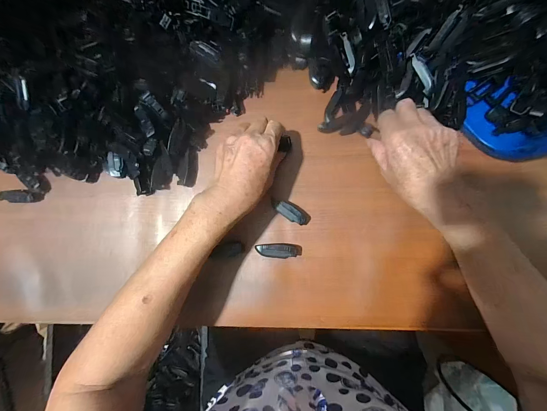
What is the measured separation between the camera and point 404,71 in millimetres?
322

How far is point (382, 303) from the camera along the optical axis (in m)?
0.342

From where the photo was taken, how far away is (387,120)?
298 mm

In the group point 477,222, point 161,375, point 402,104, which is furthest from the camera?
point 161,375

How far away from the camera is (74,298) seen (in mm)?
366

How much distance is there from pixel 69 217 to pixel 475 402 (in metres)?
0.838

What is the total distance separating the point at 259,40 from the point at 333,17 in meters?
0.099

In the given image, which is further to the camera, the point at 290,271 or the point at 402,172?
the point at 290,271

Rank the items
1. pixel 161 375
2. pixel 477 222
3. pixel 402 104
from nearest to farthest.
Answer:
1. pixel 477 222
2. pixel 402 104
3. pixel 161 375

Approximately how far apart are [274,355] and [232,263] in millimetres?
187

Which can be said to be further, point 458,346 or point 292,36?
point 458,346

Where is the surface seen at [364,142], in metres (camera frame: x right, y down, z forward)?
(0.126, -0.087, 0.349)

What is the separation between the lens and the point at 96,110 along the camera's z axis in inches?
12.91

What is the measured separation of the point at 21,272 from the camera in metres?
0.373

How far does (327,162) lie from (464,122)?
0.607ft

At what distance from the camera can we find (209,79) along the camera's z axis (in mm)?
351

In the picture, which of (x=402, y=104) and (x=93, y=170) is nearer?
(x=402, y=104)

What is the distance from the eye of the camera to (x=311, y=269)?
13.54 inches

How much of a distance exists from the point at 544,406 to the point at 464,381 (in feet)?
1.329

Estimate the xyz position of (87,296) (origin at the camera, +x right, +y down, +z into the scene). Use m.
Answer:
(-0.270, 0.132, 0.366)

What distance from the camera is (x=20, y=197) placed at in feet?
1.191

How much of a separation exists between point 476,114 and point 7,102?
0.607 m

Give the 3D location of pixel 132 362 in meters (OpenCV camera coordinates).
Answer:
(-0.131, 0.147, 0.236)
